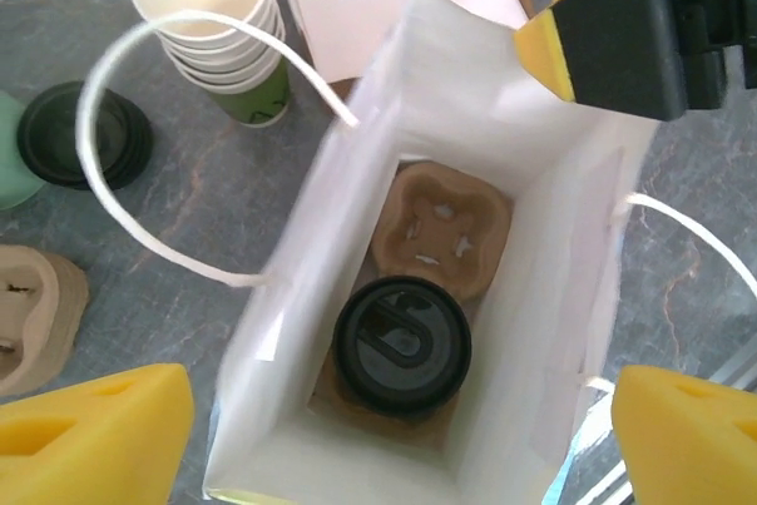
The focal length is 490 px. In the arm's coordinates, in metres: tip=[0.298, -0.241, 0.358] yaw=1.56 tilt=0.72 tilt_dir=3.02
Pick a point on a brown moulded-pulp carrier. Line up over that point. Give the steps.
Brown moulded-pulp carrier: at (445, 232)
Spot straight below the gripper: (372, 354)
Gap right in the image ≈ 0.069 m
Gap up in the image ≈ 0.101 m
Image right, in the arm's axes = (cos(yaw), sin(yaw)) = (cos(1.56), sin(1.56)) = (0.011, 1.000)
Image up, in the arm's axes = (-sin(yaw), cos(yaw)) = (-1.000, 0.011)
Move = gap right · image right + gap up · image up = 0.069 · (0.011, 1.000) + 0.101 · (-1.000, 0.011) = (-0.100, 0.070) m
New position = tip + move = (0.298, -0.241) + (-0.100, 0.070) = (0.198, -0.171) m
Length of the move = √((-0.100)² + 0.070²) = 0.122 m
Already lined up (within 0.02 m)? 0.122 ≥ 0.02, so no
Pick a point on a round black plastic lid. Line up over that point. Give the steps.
Round black plastic lid: at (401, 345)
Spot straight below the gripper: (372, 354)
Gap right in the image ≈ 0.018 m
Gap up in the image ≈ 0.005 m
Image right, in the arm's axes = (cos(yaw), sin(yaw)) = (cos(1.56), sin(1.56)) = (0.011, 1.000)
Image up, in the arm's axes = (-sin(yaw), cos(yaw)) = (-1.000, 0.011)
Move = gap right · image right + gap up · image up = 0.018 · (0.011, 1.000) + 0.005 · (-1.000, 0.011) = (-0.005, 0.018) m
New position = tip + move = (0.298, -0.241) + (-0.005, 0.018) = (0.293, -0.223) m
Length of the move = √((-0.005)² + 0.018²) = 0.019 m
Already lined up (within 0.02 m)? 0.019 < 0.02, so yes
